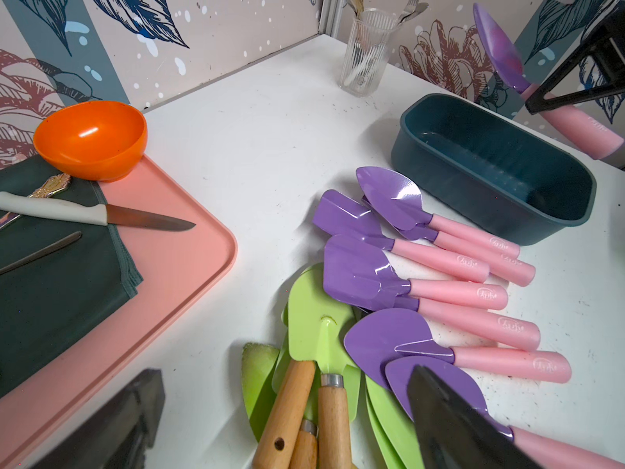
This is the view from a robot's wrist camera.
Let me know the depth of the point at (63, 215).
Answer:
25.5cm
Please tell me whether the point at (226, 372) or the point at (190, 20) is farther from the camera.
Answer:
the point at (190, 20)
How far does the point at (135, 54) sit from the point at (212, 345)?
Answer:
44.4cm
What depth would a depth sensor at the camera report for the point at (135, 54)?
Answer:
39.2cm
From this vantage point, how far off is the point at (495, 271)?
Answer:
31.6cm
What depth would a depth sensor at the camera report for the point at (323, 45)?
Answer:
65.0cm
